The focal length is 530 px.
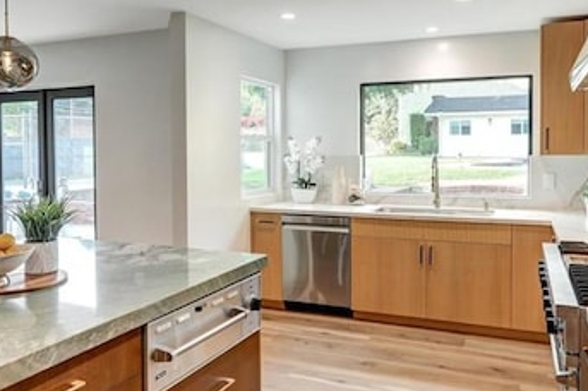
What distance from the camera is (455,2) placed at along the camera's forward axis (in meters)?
3.45

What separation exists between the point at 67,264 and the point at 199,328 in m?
0.68

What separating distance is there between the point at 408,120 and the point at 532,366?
229 centimetres

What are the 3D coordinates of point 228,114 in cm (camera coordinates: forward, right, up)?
(421, -53, 66)

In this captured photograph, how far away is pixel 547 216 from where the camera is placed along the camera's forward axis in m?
3.88

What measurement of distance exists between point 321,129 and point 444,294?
196 cm

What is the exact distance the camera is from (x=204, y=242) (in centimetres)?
390

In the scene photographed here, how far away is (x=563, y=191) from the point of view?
14.0 ft

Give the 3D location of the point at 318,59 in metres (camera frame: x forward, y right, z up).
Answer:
(5.02, 0.23, 1.32)

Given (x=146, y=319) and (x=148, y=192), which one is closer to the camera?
(x=146, y=319)

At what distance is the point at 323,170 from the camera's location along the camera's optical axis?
5.05 metres

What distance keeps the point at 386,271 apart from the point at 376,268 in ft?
0.28

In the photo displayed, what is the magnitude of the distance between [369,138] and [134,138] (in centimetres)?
214

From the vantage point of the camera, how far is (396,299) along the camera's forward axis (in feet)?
13.5

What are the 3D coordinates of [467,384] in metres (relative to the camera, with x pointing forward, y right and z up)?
(3.13, 1.01, -1.10)

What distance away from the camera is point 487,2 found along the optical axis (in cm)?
344

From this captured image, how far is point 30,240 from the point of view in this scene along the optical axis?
1.96 m

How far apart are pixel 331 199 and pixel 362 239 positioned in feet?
2.95

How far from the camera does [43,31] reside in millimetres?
4362

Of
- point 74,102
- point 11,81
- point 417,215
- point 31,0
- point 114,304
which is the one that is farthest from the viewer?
point 74,102

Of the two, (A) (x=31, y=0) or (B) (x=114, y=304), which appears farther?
(A) (x=31, y=0)

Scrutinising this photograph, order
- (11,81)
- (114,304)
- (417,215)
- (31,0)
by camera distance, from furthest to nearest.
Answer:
(417,215)
(31,0)
(11,81)
(114,304)

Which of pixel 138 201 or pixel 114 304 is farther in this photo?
pixel 138 201
